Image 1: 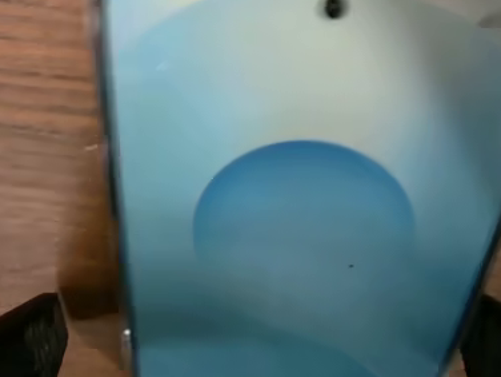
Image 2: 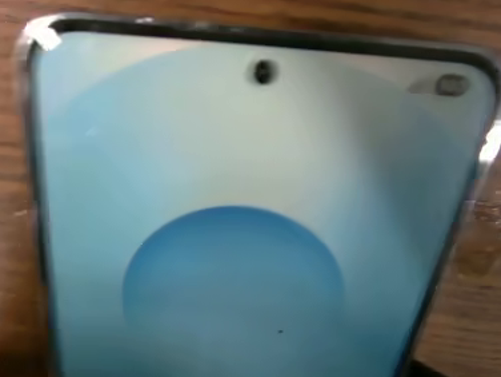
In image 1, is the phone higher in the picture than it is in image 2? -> Yes.
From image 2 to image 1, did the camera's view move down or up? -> Down.
